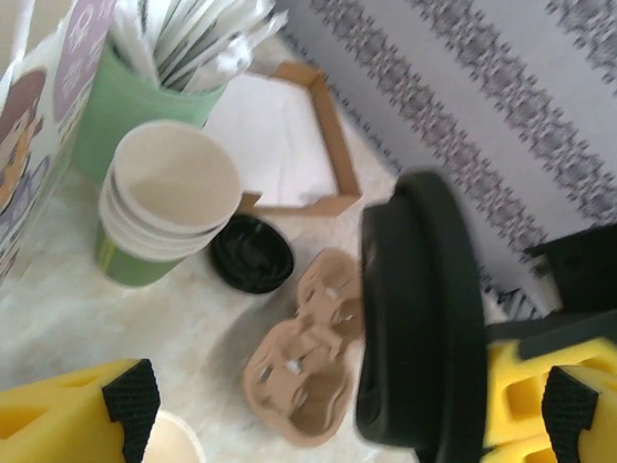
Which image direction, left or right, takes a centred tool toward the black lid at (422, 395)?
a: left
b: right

b

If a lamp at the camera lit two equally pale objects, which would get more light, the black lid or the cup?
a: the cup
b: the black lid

b

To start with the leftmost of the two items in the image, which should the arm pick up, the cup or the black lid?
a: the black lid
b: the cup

b

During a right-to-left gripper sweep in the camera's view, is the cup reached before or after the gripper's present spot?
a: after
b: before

a

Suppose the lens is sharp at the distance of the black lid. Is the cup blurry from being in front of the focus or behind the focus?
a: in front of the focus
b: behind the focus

b

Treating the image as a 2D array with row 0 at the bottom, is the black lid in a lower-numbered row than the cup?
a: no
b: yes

b

